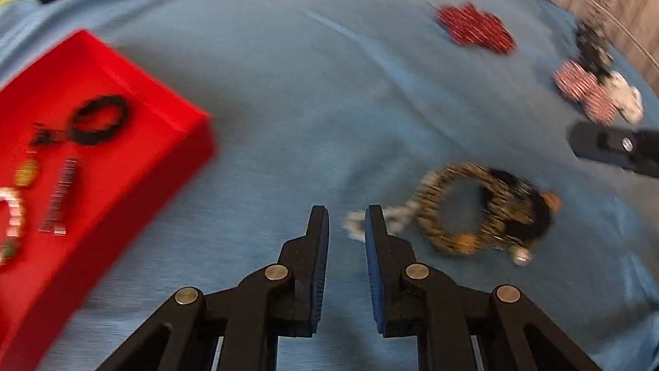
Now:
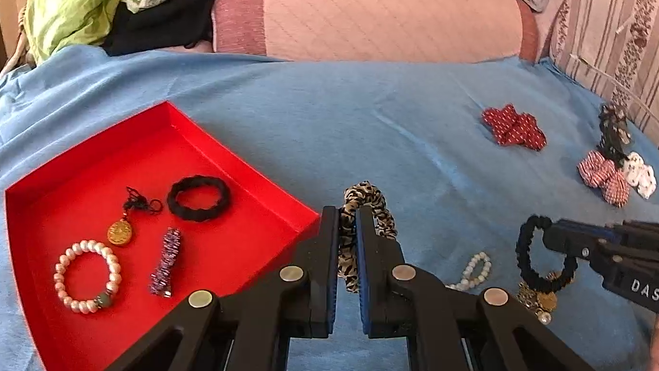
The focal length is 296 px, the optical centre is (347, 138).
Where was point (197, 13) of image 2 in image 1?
out of view
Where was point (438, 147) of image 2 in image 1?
[382, 44]
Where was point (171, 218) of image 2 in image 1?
[72, 146]
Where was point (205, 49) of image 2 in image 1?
out of view
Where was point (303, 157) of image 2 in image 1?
[218, 62]
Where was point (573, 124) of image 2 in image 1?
[545, 36]
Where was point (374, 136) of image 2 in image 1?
[305, 35]
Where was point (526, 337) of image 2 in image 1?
on the gripper
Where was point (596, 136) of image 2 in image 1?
[573, 52]
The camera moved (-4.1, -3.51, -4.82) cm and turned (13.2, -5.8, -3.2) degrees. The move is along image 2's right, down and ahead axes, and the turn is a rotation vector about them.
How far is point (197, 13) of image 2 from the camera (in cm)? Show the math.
In image 1: out of view, so can't triangulate
Estimated depth ≈ 49.4 cm
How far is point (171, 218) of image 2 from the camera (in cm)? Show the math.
In image 1: (72, 146)
Lens distortion: too large to triangulate
Estimated depth ≈ 21.4 cm
